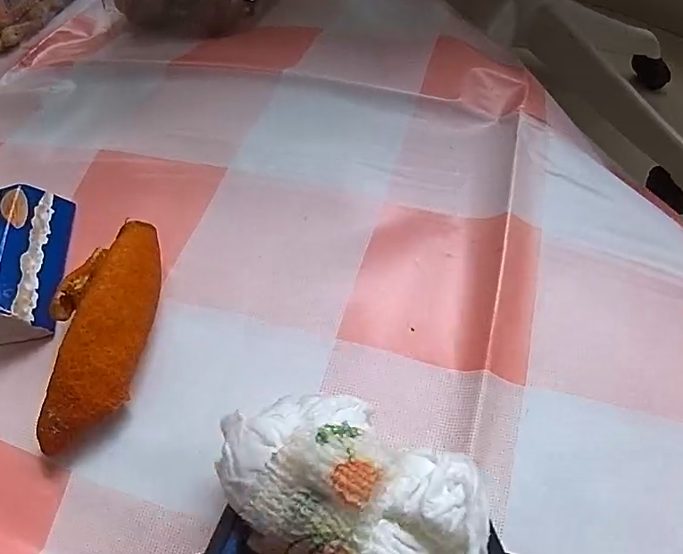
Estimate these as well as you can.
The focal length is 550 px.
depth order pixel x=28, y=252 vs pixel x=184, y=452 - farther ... pixel x=28, y=252
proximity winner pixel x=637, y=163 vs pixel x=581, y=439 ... pixel x=581, y=439
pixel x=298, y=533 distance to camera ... 89 mm
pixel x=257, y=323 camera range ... 152 mm
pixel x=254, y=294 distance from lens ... 158 mm
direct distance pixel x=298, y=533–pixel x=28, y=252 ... 129 mm
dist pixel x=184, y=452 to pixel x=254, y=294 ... 50 mm
